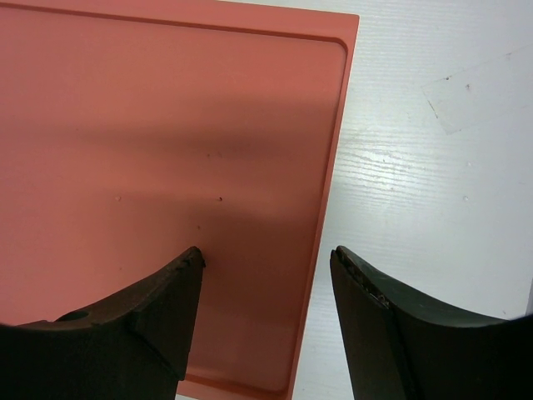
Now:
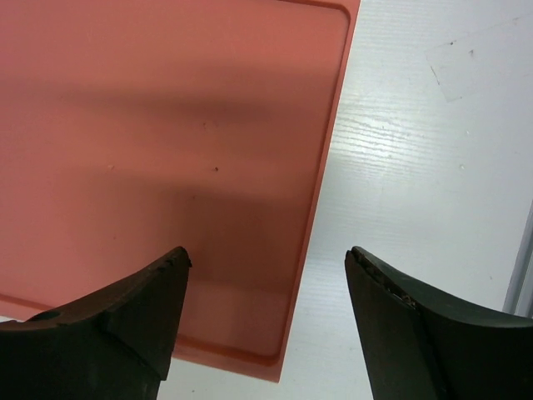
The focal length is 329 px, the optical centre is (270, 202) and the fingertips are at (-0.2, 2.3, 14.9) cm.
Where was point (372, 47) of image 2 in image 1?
[369, 84]
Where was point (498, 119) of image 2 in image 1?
[499, 151]
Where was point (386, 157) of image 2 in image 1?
[388, 189]
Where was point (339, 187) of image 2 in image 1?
[342, 221]
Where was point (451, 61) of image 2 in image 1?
[448, 95]
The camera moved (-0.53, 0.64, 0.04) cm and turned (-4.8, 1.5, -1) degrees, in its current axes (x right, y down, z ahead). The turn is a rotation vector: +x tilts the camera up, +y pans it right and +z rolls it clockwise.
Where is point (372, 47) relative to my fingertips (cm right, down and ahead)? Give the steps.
Same point in image 1: (369, 84)
Lens distortion: small
Corrected for the turn = (369, 84) rotated by (4.8, -1.5, 1) degrees = (365, 55)
Shift in y = 55 - 47 = 8 px, too small to triangulate
Depth by eye ≈ 25.9 cm
Right of the camera = (x - centre x) * depth / focal length = (372 - 270) * 25.9 / 329 = 8.0 cm
Down from the camera = (y - centre y) * depth / focal length = (47 - 202) * 25.9 / 329 = -12.2 cm
From the fingertips = (right, down, depth) - fingertips = (8.0, -12.2, 25.9) - (-0.2, 2.3, 14.9) = (8.2, -14.5, 11.0) cm
Between the fingers? no
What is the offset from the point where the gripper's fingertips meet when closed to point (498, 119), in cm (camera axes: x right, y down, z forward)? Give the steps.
Same point in image 1: (499, 151)
Lens distortion: small
Corrected for the turn = (499, 151) rotated by (4.8, -1.5, 1) degrees = (491, 127)
Shift in y = 127 - 119 = 8 px, too small to triangulate
Depth by eye ≈ 25.9 cm
Right of the camera ≈ 18.2 cm
Down from the camera ≈ -6.6 cm
From the fingertips = (right, down, depth) - fingertips = (18.2, -6.6, 25.9) - (-0.2, 2.3, 14.9) = (18.4, -8.9, 11.0) cm
Between the fingers? no
